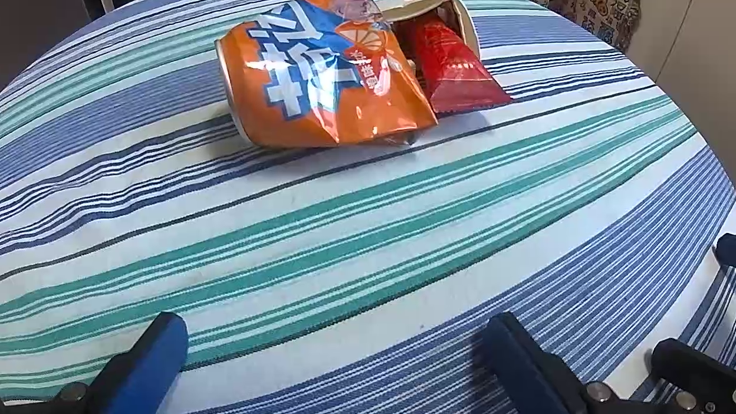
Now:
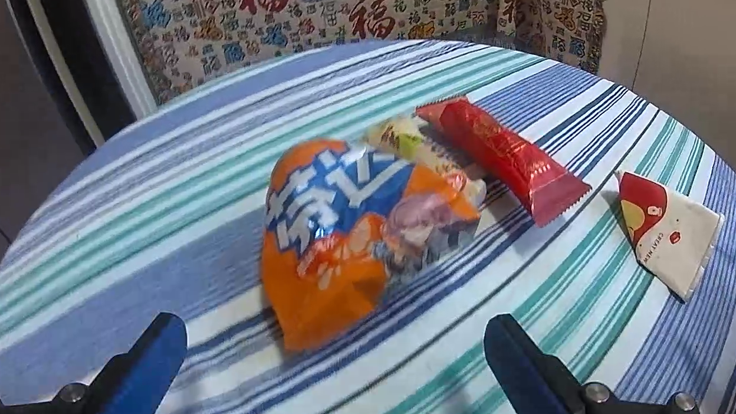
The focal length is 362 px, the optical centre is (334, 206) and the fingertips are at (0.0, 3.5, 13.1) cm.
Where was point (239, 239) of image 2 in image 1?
[181, 79]
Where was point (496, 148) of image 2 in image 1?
[427, 40]
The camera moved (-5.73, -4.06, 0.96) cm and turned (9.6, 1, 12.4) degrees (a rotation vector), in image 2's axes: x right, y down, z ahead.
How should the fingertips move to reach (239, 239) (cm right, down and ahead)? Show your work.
In image 1: (181, 79)
Lens distortion: too large to triangulate
Depth by eye: about 20.3 cm
Right of the camera = (x - centre x) * depth / focal length = (239 - 334) * 20.3 / 362 = -5.3 cm
Down from the camera = (y - centre y) * depth / focal length = (239 - 206) * 20.3 / 362 = 1.9 cm
From the fingertips = (right, down, depth) - fingertips = (-5.3, 1.9, 20.3) - (0.0, 3.5, 13.1) = (-5.3, -1.6, 7.2) cm
Is that point where the fingertips would close? no
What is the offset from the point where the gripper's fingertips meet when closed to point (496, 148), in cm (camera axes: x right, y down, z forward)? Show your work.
In image 1: (427, 40)
Lens distortion: too large to triangulate
Depth by eye: about 18.9 cm
Right of the camera: about 9.3 cm
Down from the camera: about -3.3 cm
From the fingertips = (right, down, depth) - fingertips = (9.3, -3.3, 18.9) - (0.0, 3.5, 13.1) = (9.3, -6.8, 5.8) cm
Is that point where the fingertips would close? no
